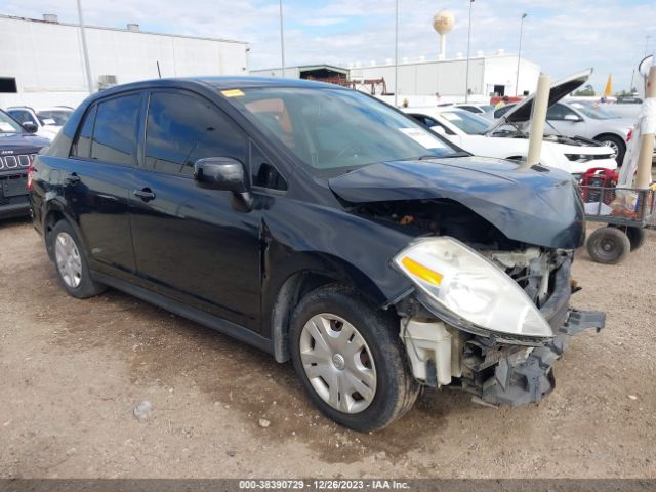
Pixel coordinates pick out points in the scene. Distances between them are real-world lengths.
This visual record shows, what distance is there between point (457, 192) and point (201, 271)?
167 cm

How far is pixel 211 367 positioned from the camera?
133 inches

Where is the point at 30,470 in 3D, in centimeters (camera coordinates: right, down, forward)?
(-139, 105, 247)

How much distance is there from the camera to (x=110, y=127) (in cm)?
399

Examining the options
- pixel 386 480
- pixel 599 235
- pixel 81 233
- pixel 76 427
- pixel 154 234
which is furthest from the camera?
pixel 599 235

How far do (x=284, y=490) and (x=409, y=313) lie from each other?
37.5 inches

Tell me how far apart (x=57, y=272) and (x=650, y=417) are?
183 inches

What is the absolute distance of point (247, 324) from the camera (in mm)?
3043

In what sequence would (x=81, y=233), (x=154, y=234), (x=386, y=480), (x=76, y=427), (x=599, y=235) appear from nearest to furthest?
(x=386, y=480)
(x=76, y=427)
(x=154, y=234)
(x=81, y=233)
(x=599, y=235)

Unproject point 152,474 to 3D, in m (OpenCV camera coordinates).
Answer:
(-0.81, 1.05, 2.44)

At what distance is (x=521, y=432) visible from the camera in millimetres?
2688

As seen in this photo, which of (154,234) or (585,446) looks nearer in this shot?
(585,446)

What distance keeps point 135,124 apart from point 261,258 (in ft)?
5.26

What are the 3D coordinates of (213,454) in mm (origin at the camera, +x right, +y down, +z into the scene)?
(-552, 1008, 2564)

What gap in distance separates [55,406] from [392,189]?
7.41ft

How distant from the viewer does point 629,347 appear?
3.53m

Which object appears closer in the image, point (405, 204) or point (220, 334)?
point (405, 204)

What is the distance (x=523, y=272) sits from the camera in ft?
8.93

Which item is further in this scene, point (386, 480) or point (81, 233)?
point (81, 233)

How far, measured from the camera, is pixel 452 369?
2.33 metres

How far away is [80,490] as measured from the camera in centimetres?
234

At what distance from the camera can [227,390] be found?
3.13m

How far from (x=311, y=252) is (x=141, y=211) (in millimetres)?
1524
